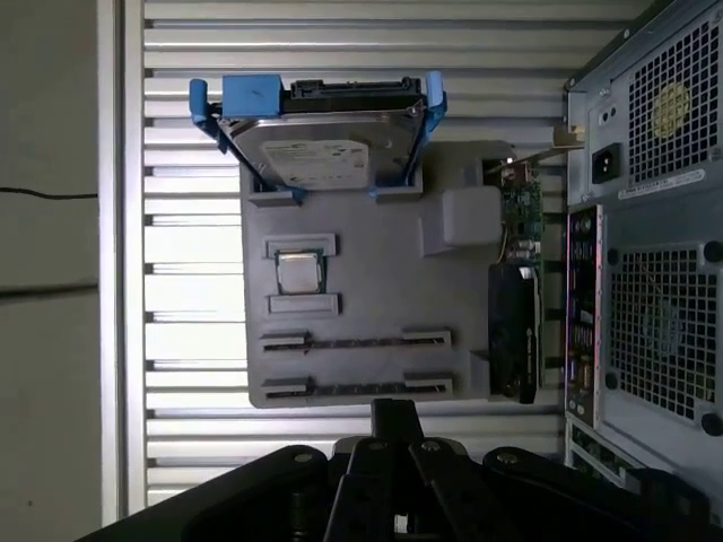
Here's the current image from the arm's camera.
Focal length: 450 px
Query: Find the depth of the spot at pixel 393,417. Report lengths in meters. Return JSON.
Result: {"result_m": 0.142}
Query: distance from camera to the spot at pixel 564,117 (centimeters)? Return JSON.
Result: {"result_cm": 35.4}
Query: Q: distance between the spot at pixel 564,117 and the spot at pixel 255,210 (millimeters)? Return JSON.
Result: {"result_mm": 256}
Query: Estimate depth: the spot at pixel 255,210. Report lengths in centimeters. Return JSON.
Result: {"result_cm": 35.1}
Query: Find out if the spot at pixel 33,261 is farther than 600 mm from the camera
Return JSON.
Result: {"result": true}
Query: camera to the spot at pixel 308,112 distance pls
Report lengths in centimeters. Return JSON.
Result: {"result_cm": 20.6}
